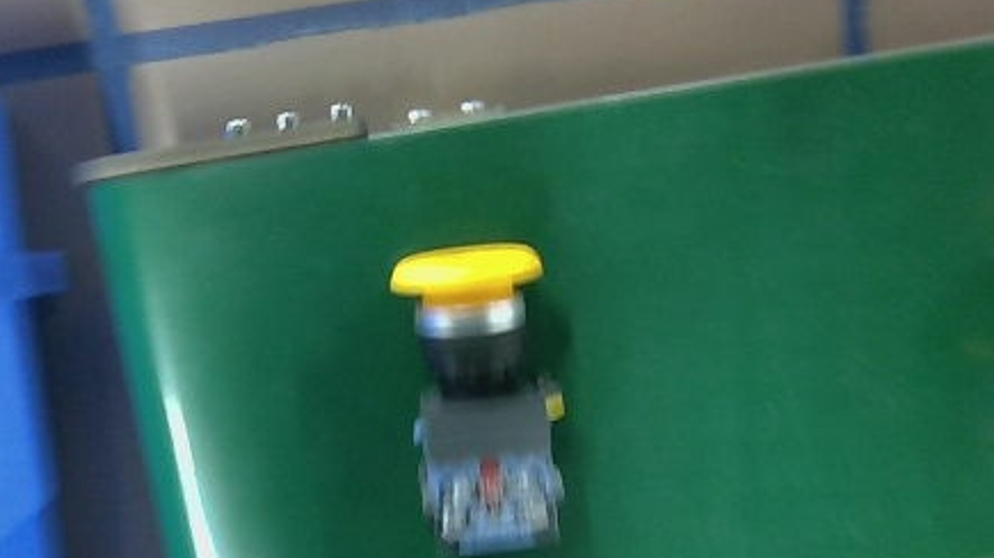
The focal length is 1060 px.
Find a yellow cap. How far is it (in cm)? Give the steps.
Location: (462, 273)
Opposite edges: (391, 282), (543, 267)
Apparent size = √((543 - 391)² + (282 - 267)²) = 153 px
Real size ≈ 4.1 cm
Depth = focal length × real size / apparent size = 1060 × 4.1 / 153 = 28.4 cm
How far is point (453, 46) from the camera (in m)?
0.35
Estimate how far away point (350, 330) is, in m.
0.30
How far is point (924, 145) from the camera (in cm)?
28.6
